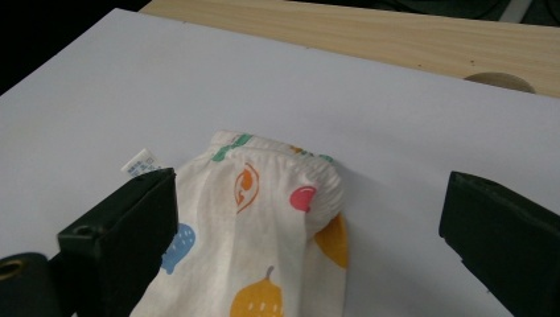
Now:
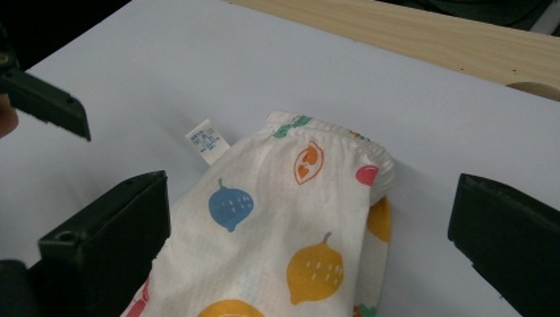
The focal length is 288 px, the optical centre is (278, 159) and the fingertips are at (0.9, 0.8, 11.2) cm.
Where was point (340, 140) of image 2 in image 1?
[276, 159]
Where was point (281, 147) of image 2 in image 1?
[219, 172]
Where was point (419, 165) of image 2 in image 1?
[376, 174]
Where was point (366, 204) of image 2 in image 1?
[302, 232]
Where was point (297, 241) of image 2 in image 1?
[238, 279]
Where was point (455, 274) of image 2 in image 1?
[420, 297]
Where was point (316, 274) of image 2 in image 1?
[260, 316]
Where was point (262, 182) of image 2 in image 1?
[202, 214]
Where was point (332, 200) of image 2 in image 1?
[270, 229]
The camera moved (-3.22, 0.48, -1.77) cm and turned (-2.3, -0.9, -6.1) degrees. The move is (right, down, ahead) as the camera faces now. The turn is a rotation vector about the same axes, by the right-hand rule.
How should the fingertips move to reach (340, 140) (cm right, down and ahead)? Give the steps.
Match in image 1: (276, 159)
Lens distortion: small
Without the rotation = (276, 159) rotated by (2.3, 0.9, 6.1) degrees = (281, 147)
Shift in x = 281 − 340 = -59 px
Pixels from centre = 281 − 278 = 3 px
Depth = (focal length × move right − pixels from centre × move ahead) ÷ shift = (288 × (-3.22) − 3 × (-1.77)) ÷ (-59) = (-927.36 − (-5.31)) ÷ (-59) = -922.05 ÷ (-59) = 15.6 cm
Right of the camera = (x − centre x) × depth ÷ focal length = (340 − 278) × 15.6 ÷ 288 = 3.4 cm
Down from the camera = (y − centre y) × depth ÷ focal length = (140 − 159) × 15.6 ÷ 288 = -1.0 cm
From the fingertips = (right, down, depth) − fingertips = (3.4, -1.0, 15.6) − (0.9, 0.8, 11.2) = (2.5, -1.8, 4.4) cm
Between the fingers? no
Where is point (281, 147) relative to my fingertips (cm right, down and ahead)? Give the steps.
Match in image 1: (219, 172)
Lens distortion: small
Without the rotation = (219, 172) rotated by (2.3, 0.9, 6.1) degrees = (223, 154)
Shift in x = 223 − 281 = -58 px
Pixels from centre = 223 − 278 = -55 px
Depth = (focal length × move right − pixels from centre × move ahead) ÷ shift = (288 × (-3.22) − (-55) × (-1.77)) ÷ (-58) = (-927.36 − 97.35) ÷ (-58) = -1024.71 ÷ (-58) = 17.7 cm
Right of the camera = (x − centre x) × depth ÷ focal length = (281 − 278) × 17.7 ÷ 288 = 0.2 cm
Down from the camera = (y − centre y) × depth ÷ focal length = (147 − 159) × 17.7 ÷ 288 = -0.7 cm
From the fingertips = (right, down, depth) − fingertips = (0.2, -0.7, 17.7) − (0.9, 0.8, 11.2) = (-0.7, -1.5, 6.5) cm
Between the fingers? no
